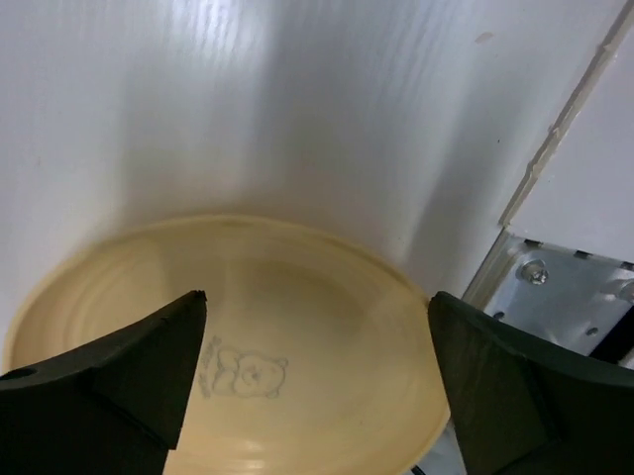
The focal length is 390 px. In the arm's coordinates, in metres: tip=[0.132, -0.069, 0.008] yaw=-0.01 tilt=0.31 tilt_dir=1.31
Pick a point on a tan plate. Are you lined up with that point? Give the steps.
Tan plate: pixel (296, 346)
Where the gripper would land: (313, 265)
Offset right in the image ≈ -0.010 m
Offset up in the image ≈ -0.046 m
Image right, in the arm's axes = (cos(yaw), sin(yaw)) = (cos(-0.01), sin(-0.01)) = (1.000, -0.010)
Image up, in the arm's axes = (-sin(yaw), cos(yaw)) = (0.010, 1.000)
Move = offset right × image right + offset up × image up = -0.010 × (1.000, -0.010) + (-0.046) × (0.010, 1.000) = (-0.010, -0.046) m
Target = tip + move = (0.132, -0.069) + (-0.010, -0.046) = (0.122, -0.115) m
Distance to move = √((-0.010)² + (-0.046)²) = 0.047 m
Lined up (within 0.02 m)? 0.047 ≥ 0.02, so no
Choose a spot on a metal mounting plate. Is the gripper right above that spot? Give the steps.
Metal mounting plate: pixel (566, 287)
Where the gripper would land: (313, 265)
Offset right in the image ≈ 0.099 m
Offset up in the image ≈ 0.000 m
Image right, in the arm's axes = (cos(yaw), sin(yaw)) = (cos(-0.01), sin(-0.01)) = (1.000, -0.010)
Image up, in the arm's axes = (-sin(yaw), cos(yaw)) = (0.010, 1.000)
Move = offset right × image right + offset up × image up = 0.099 × (1.000, -0.010) + 0.000 × (0.010, 1.000) = (0.099, -0.001) m
Target = tip + move = (0.132, -0.069) + (0.099, -0.001) = (0.231, -0.070) m
Distance to move = √(0.099² + (-0.001)²) = 0.099 m
Lined up (within 0.02 m)? 0.099 ≥ 0.02, so no
